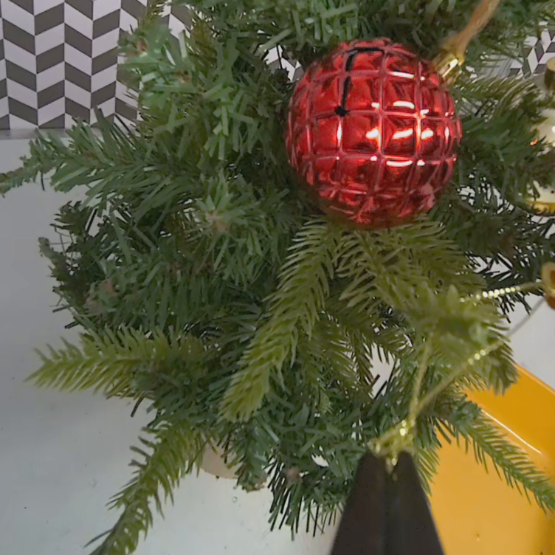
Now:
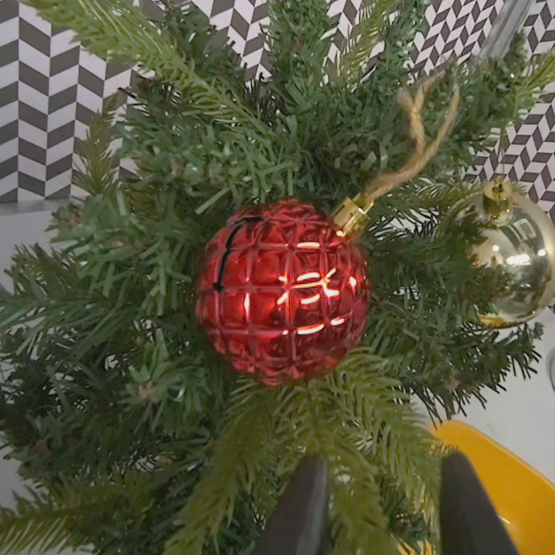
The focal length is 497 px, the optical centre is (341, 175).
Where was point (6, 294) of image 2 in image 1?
[68, 151]
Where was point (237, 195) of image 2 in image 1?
[301, 37]
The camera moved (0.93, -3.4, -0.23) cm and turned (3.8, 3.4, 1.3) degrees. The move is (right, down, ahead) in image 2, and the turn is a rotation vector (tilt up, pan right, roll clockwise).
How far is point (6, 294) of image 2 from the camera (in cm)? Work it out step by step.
In image 1: (68, 151)
Lens distortion: small, but non-square pixels can throw off triangulation
Depth by eye ~ 17.7 cm
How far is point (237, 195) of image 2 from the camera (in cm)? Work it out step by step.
In image 1: (301, 37)
Lens distortion: small, but non-square pixels can throw off triangulation
Depth by eye ~ 15.3 cm
